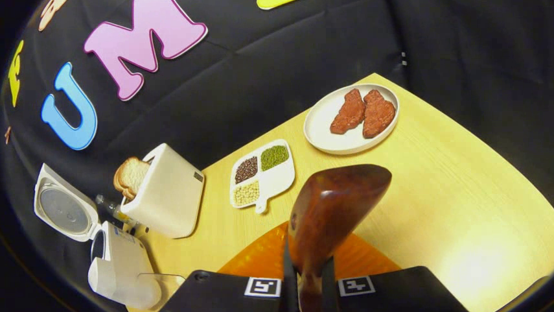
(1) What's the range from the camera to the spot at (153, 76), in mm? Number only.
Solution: 487
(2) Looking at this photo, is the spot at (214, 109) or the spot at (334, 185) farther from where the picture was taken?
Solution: spot at (214, 109)
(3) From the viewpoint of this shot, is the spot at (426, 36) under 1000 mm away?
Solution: Yes.
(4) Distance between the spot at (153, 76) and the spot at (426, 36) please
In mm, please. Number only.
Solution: 872
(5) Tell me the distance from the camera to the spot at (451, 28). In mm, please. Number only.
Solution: 330
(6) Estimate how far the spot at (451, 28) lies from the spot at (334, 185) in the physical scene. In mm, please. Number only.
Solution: 698
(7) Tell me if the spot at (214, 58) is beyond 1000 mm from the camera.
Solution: No.
